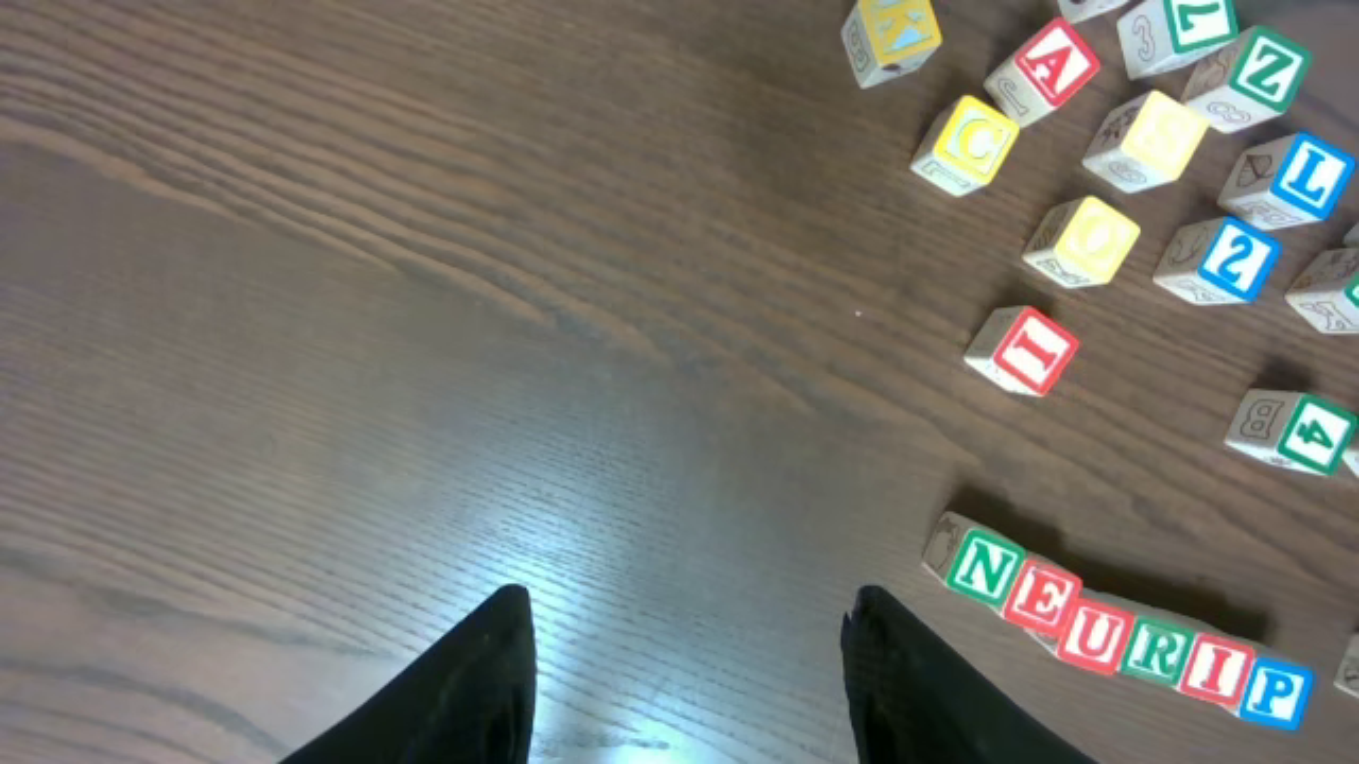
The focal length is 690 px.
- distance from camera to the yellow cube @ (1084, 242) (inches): 12
